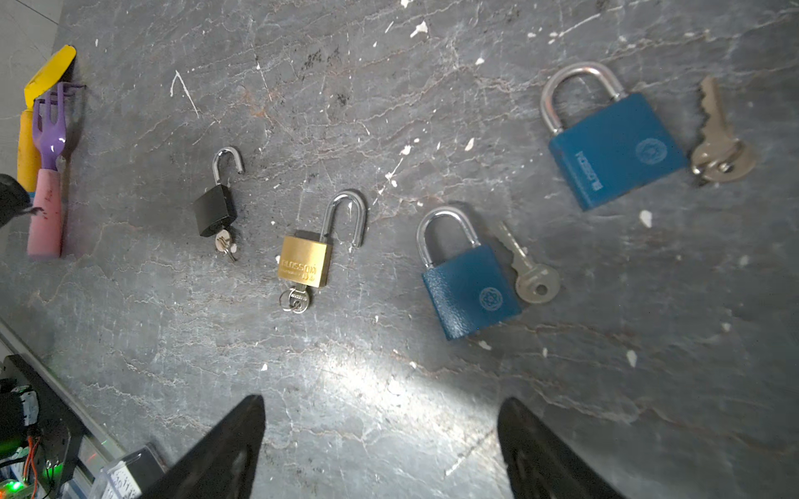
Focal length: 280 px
Q1. With columns numbered from the left edge, is the column shift that would bring the key @ column 537, row 277 to the centre negative or positive?
Options: positive | negative
A1. negative

Q2. If you ran a tape measure from the lens to each object, which of the black padlock @ column 214, row 210 or the blue padlock @ column 472, row 297 would give the larger reading?
Options: the blue padlock | the black padlock
A2. the black padlock

Q3. Turn this photo upside down. Is the black padlock @ column 214, row 210 then to the right or left of the gripper?
Options: right | left
A3. right

Q4. Starting at the brass padlock @ column 303, row 255 and applying the offset to the blue padlock @ column 472, row 297 twice, on which side of the blue padlock @ column 472, row 297 do you land, left or right?
Options: right | left
A4. right

Q5. After img = np.fliplr(img), which side of the blue padlock @ column 472, row 297 is the black padlock @ column 214, row 210 on, left or right?
Options: left | right
A5. right

